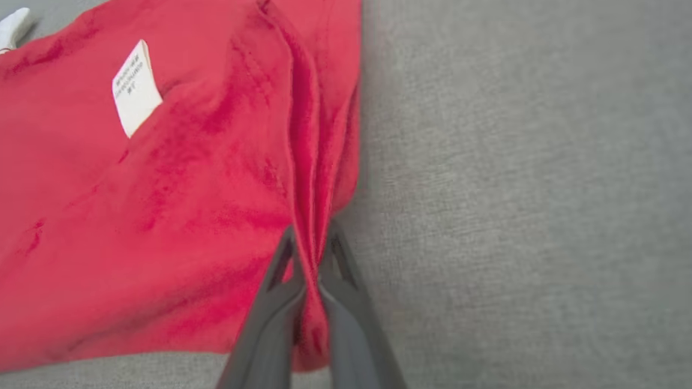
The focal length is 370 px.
> Give me the depth of the spot at (555, 322).
a. 107 mm b. 414 mm c. 210 mm d. 816 mm
a
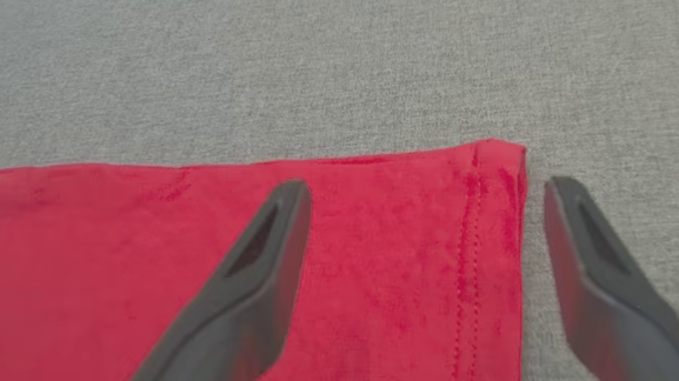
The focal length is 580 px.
> Give me the depth of the spot at (134, 153).
a. 119 mm b. 874 mm c. 231 mm d. 450 mm
c
